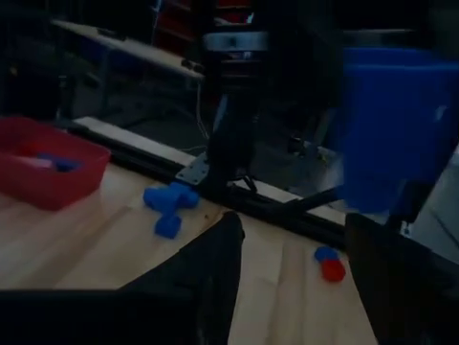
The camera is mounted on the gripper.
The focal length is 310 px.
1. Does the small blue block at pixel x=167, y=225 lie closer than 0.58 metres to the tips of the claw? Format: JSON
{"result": true}
